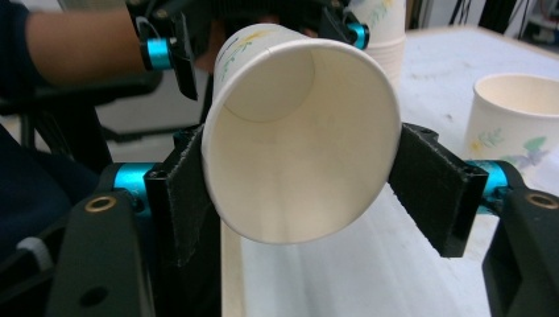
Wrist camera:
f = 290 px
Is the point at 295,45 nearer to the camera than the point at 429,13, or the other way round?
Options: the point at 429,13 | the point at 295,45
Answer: the point at 295,45
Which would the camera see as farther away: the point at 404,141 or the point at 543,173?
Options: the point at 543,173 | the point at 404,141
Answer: the point at 543,173
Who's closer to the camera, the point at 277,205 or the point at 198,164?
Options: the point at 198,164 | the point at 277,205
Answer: the point at 198,164
